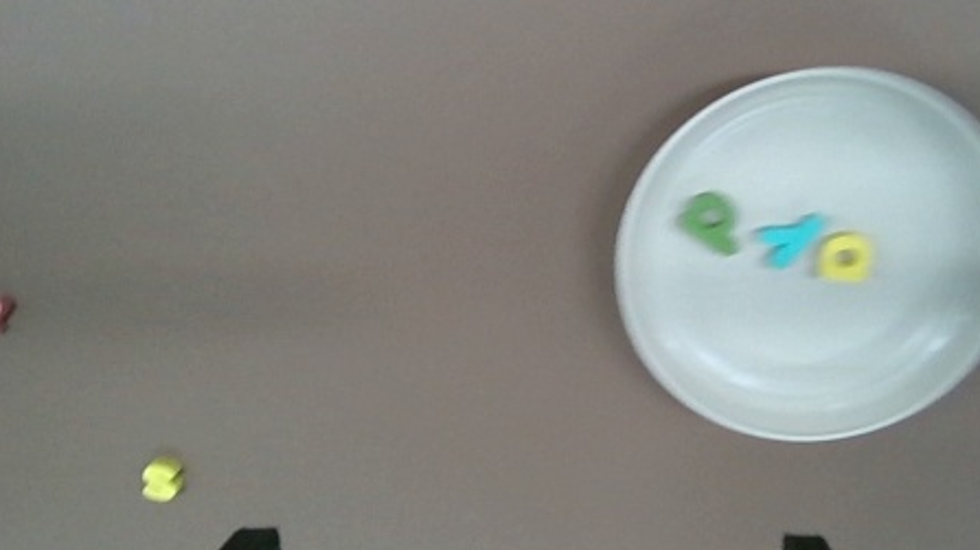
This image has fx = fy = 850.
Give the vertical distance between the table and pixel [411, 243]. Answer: Measured up from the table, pixel [411, 243] is at 0.0 centimeters.
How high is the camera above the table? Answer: The lens's height over the table is 42.4 centimeters.
